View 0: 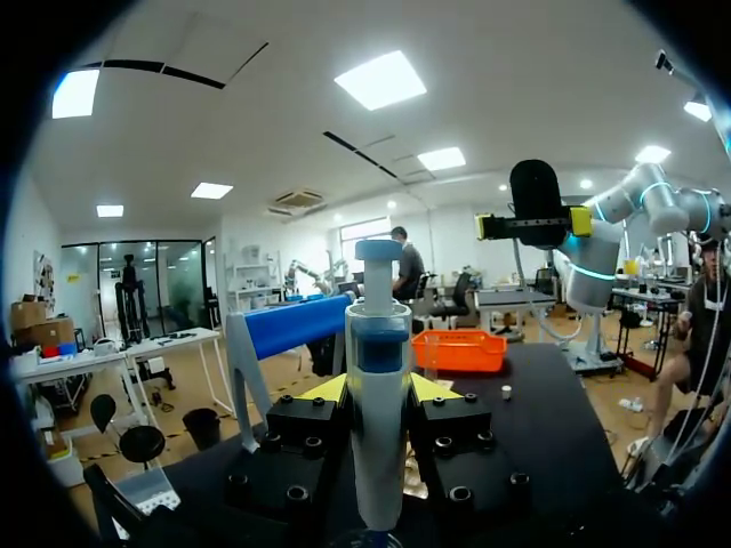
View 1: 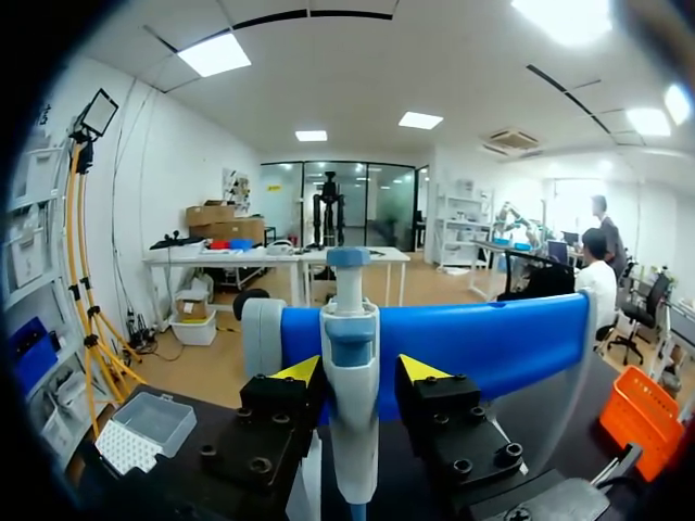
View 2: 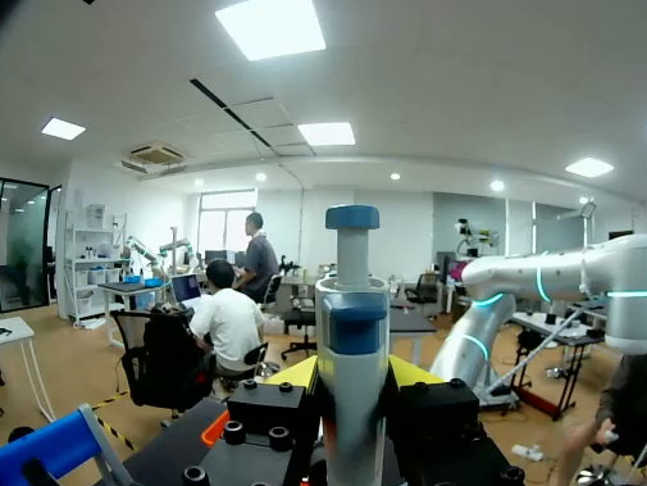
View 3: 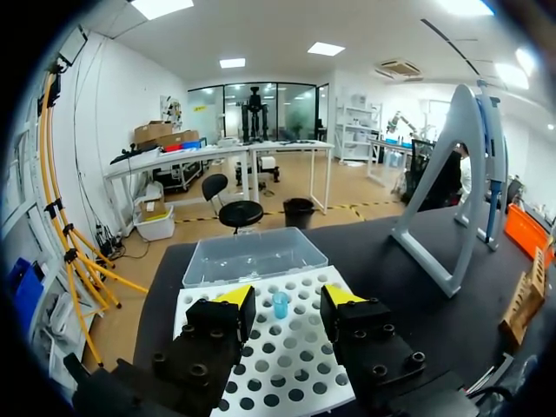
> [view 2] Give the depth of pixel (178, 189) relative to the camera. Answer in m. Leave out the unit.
5.41
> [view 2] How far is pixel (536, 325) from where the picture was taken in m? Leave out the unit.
1.66
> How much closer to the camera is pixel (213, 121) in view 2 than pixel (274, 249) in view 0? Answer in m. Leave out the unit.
2.49
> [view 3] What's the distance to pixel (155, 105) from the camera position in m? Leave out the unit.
2.38
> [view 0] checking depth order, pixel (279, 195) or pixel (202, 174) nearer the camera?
pixel (202, 174)
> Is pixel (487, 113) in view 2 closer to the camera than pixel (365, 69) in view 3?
Yes.
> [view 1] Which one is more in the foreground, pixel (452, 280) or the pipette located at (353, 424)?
pipette located at (353, 424)
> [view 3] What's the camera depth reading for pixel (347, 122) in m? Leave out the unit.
3.96
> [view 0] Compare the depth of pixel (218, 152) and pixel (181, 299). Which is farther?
pixel (181, 299)
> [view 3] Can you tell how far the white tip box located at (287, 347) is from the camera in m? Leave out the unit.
0.09
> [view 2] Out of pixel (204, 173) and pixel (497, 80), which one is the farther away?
pixel (204, 173)
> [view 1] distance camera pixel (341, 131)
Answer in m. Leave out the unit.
3.83
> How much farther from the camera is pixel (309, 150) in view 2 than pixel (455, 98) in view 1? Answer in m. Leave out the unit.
1.63
